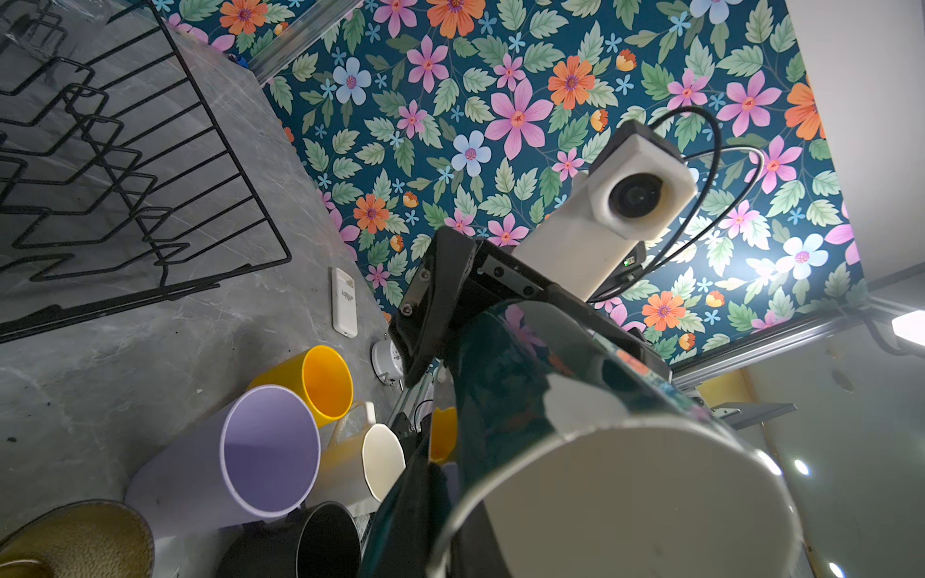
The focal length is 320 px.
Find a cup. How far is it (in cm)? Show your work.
Pixel: (207, 490)
Edges: (197, 426), (261, 519)
Size in pixels = sqrt((261 - 197)**2 + (519 - 426)**2) = 113 px
Real size ~ 7.7 cm
Depth = focal length * real size / size in pixels = 320 * 7.7 / 113 = 21.8 cm
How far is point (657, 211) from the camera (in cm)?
14.1
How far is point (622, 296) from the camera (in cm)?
73.9
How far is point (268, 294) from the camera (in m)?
0.471
